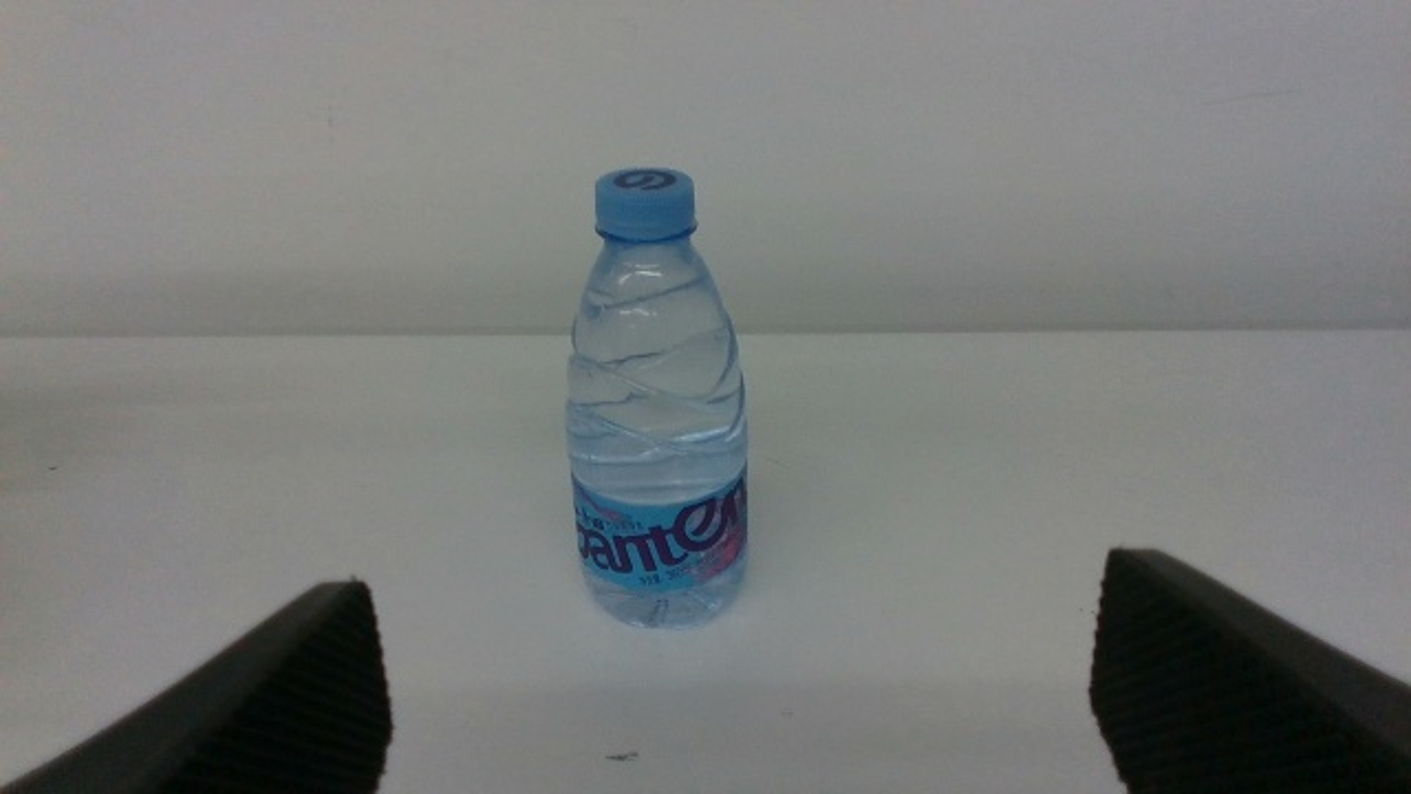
1. the depth at the bottle seen at [658, 437]? Use cm.
~31.8cm
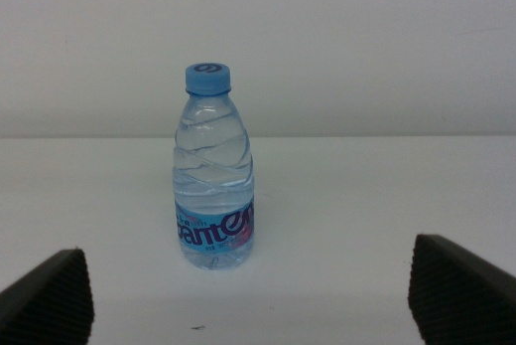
2. the depth at the bottle seen at [213, 184]? Use cm.
~31.9cm
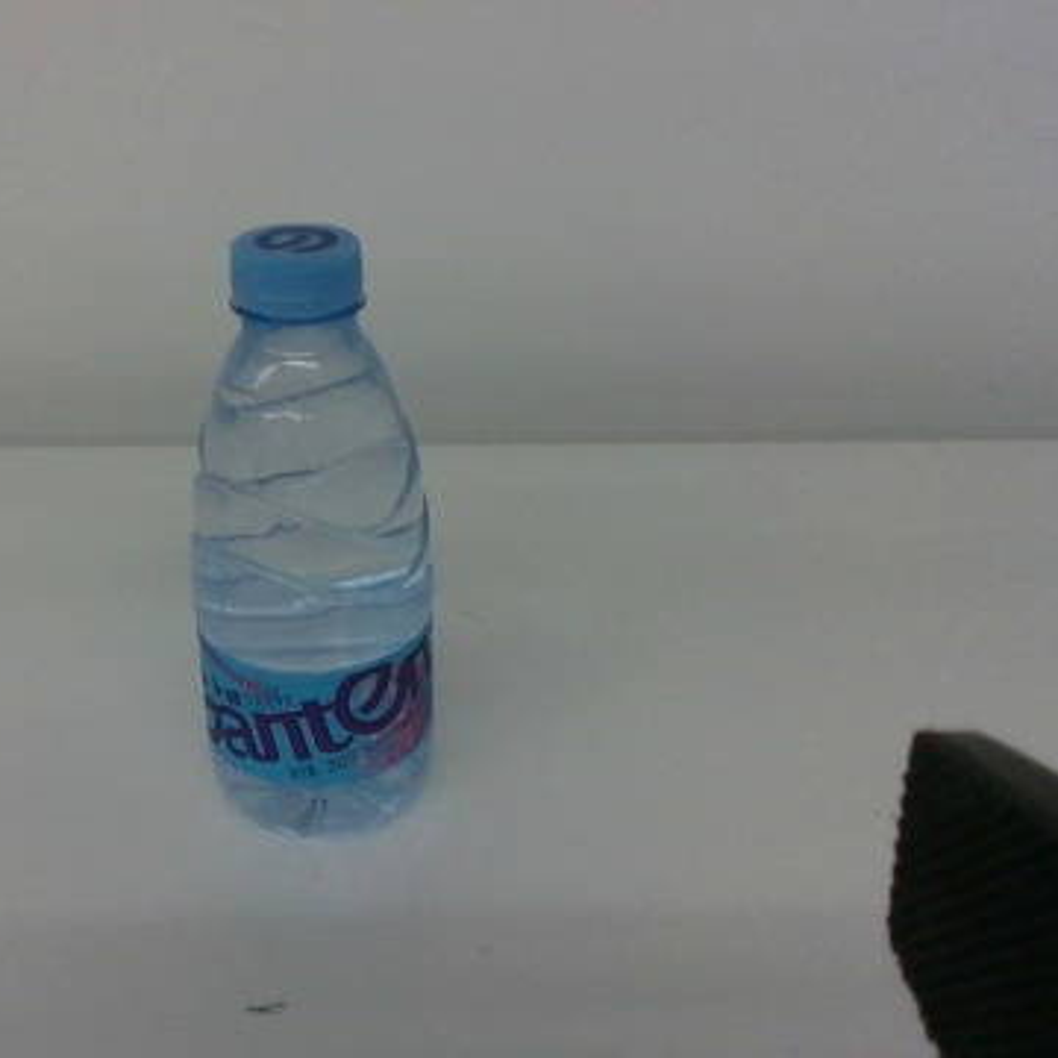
3. the depth at the bottle seen at [312, 574]? Use cm.
~31.8cm
